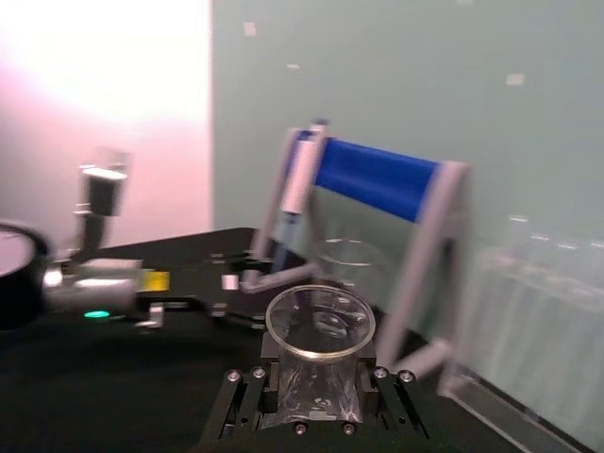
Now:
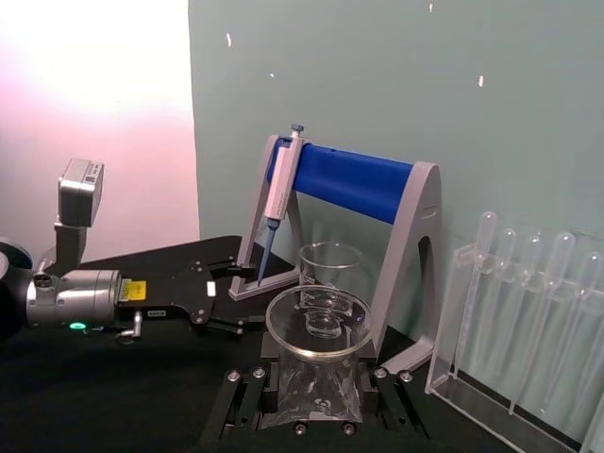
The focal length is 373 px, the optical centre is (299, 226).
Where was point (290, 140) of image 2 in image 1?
[313, 133]
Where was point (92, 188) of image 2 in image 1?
[121, 176]
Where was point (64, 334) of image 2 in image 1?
[77, 321]
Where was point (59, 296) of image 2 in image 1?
[82, 284]
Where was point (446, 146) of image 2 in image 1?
[474, 146]
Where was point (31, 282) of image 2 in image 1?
[55, 269]
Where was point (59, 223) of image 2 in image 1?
[89, 211]
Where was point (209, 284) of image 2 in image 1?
[227, 277]
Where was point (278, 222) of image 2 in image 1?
[295, 216]
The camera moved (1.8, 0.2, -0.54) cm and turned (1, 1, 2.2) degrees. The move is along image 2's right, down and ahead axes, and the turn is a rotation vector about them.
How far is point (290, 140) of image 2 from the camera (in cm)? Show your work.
Same point in image 1: (313, 133)
Lens distortion: small
Corrected for the turn = (313, 133) rotated by (-1, -1, -2.2) degrees = (303, 140)
Parallax in x = 303 - 290 = 13 px
Pixels from centre = 303 - 299 = 4 px
Depth = (focal length * move right - pixels from centre * move ahead) / parallax = (373 * 1.8 - 4 * (-0.54)) / 13 = (671.4 - (-2.16)) / 13 = 673.56 / 13 = 51.8 cm
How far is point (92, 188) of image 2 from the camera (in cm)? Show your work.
Same point in image 1: (121, 176)
Lens distortion: small
Corrected for the turn = (121, 176) rotated by (-1, -1, -2.2) degrees = (112, 189)
Parallax in x = 112 - 92 = 20 px
Pixels from centre = 112 - 299 = -187 px
Depth = (focal length * move right - pixels from centre * move ahead) / parallax = (373 * 1.8 - (-187) * (-0.54)) / 20 = (671.4 - 100.98) / 20 = 570.42 / 20 = 28.5 cm
